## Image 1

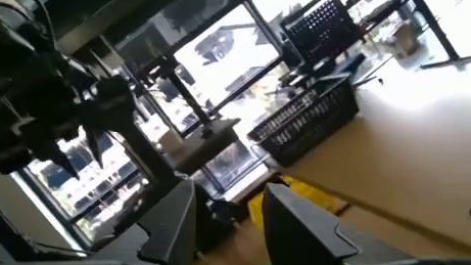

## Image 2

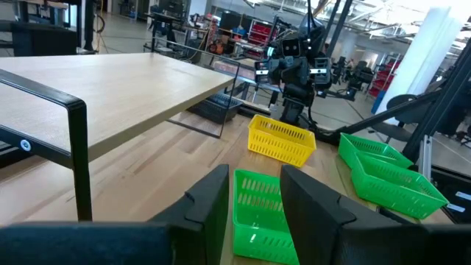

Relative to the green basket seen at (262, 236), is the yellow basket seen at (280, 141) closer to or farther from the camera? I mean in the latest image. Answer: farther
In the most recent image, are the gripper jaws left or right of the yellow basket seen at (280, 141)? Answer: left
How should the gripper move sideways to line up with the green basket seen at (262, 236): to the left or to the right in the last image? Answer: right
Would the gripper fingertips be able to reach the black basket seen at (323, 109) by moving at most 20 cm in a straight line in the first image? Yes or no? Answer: no
